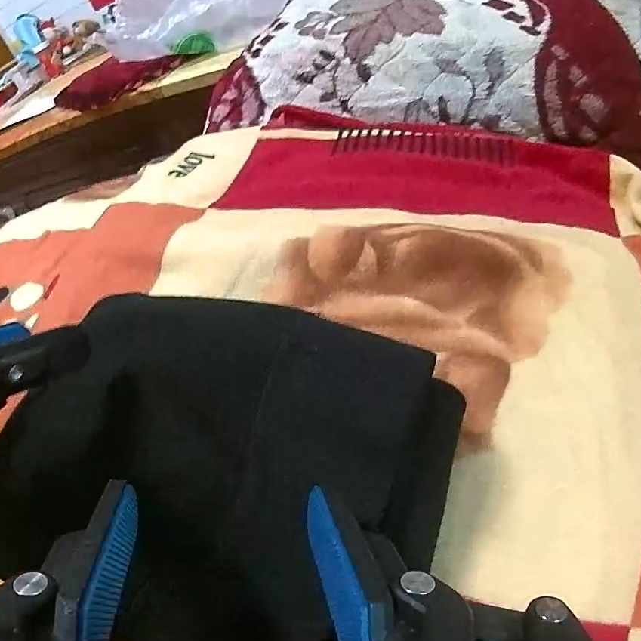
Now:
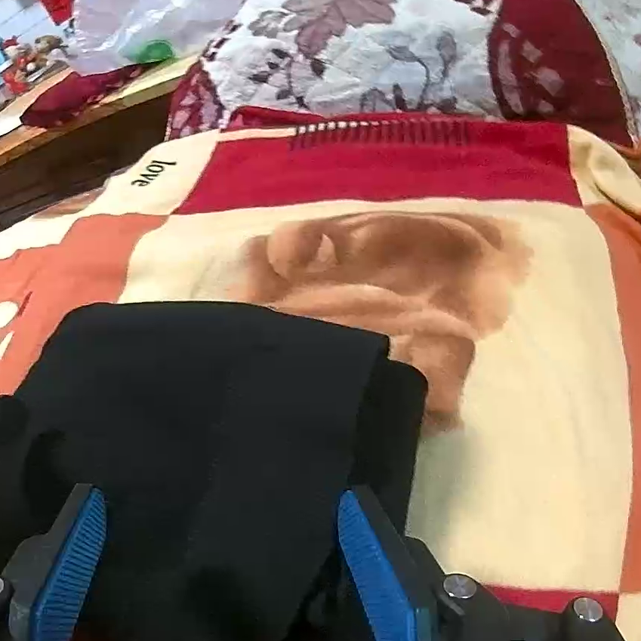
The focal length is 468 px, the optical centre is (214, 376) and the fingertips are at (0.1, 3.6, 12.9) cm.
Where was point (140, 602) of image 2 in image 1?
[167, 605]
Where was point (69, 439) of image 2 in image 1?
[97, 432]
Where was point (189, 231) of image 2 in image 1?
[226, 226]
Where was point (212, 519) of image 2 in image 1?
[248, 527]
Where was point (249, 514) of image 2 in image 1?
[287, 525]
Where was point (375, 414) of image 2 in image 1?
[414, 431]
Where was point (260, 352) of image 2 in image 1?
[300, 357]
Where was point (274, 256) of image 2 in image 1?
[315, 259]
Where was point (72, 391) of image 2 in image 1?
[105, 381]
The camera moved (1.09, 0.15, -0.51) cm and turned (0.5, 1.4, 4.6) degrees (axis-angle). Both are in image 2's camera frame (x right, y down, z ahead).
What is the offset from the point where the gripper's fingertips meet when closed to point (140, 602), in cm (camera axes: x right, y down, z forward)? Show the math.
In image 1: (167, 605)
Lens distortion: too large to triangulate
Depth by eye: about 14.4 cm
Right of the camera: about -2.5 cm
Down from the camera: about 7.7 cm
Offset = (right, down, depth) - fingertips = (-2.5, 7.7, 14.4) - (0.1, 3.6, 12.9) = (-2.6, 4.1, 1.5) cm
Would the fingertips close on that exact spot? no
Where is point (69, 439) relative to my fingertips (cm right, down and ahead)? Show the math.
In image 1: (97, 432)
Lens distortion: too large to triangulate
Depth by eye: about 18.7 cm
Right of the camera: about -6.0 cm
Down from the camera: about 2.6 cm
Offset = (right, down, depth) - fingertips = (-6.0, 2.6, 18.7) - (0.1, 3.6, 12.9) = (-6.1, -1.0, 5.8) cm
Would the fingertips close on that exact spot? no
